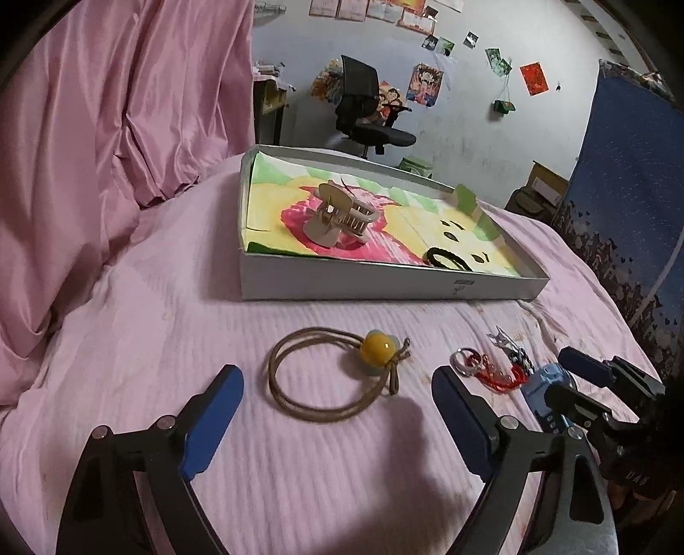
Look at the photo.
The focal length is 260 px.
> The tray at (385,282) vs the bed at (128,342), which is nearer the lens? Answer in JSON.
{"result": "bed"}
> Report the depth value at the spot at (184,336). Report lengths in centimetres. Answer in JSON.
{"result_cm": 12.1}
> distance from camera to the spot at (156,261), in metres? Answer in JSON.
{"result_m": 0.159}
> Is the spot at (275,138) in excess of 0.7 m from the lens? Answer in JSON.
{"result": true}
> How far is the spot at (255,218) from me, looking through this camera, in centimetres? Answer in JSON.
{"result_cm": 21.7}
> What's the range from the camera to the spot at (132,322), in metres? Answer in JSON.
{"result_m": 0.116}
